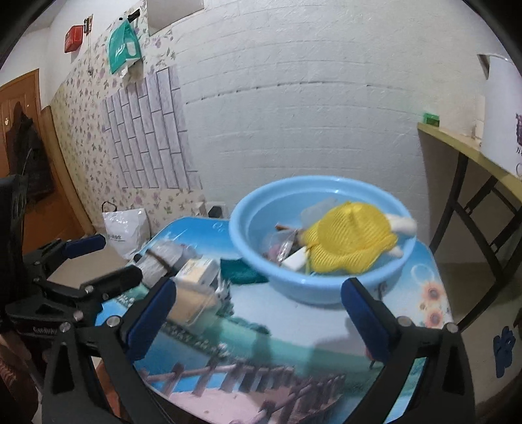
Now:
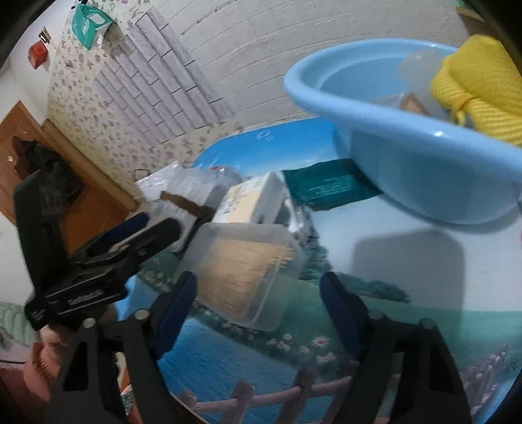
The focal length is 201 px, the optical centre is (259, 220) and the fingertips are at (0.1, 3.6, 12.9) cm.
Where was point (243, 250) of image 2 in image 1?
[192, 295]
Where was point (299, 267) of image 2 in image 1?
[217, 310]
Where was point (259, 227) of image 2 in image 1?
[201, 286]
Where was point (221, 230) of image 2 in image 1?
[180, 283]
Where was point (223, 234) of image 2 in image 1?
[181, 285]
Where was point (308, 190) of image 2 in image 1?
[231, 272]
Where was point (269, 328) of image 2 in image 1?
[197, 334]
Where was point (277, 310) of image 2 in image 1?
[202, 326]
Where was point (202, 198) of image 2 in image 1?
[172, 262]
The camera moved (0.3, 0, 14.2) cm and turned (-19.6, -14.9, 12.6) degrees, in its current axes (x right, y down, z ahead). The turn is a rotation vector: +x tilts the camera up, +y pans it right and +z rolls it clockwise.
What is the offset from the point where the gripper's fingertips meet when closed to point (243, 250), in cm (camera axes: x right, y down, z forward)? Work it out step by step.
Same point in image 1: (192, 295)
Lens distortion: too large to triangulate
Estimated depth ≈ 12.9 cm
Right of the camera = (x - centre x) × depth / focal length = (243 - 259) × 12.9 / 201 = -1.0 cm
Down from the camera = (y - centre y) × depth / focal length = (250 - 220) × 12.9 / 201 = 1.9 cm
Offset = (right, down, depth) - fingertips = (-1.0, 1.9, 12.9) - (0.1, 3.6, 12.9) = (-1.1, -1.7, 0.0) cm
If I closed now, would that point be between the fingertips? maybe
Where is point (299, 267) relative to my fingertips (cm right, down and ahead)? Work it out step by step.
Same point in image 1: (217, 310)
Lens distortion: too large to triangulate
Estimated depth ≈ 13.1 cm
Right of the camera ≈ 2.7 cm
Down from the camera ≈ 3.2 cm
Offset = (right, down, depth) - fingertips = (2.7, 3.2, 13.1) - (0.1, 3.6, 12.9) = (2.6, -0.4, 0.2) cm
If I closed now, would that point be between the fingertips? maybe
